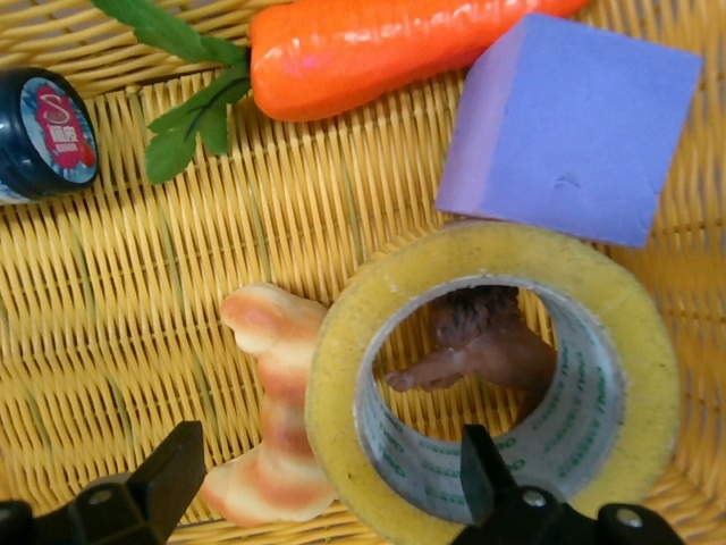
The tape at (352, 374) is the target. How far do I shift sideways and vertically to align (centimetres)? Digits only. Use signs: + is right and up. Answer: [+0.6, +3.3]
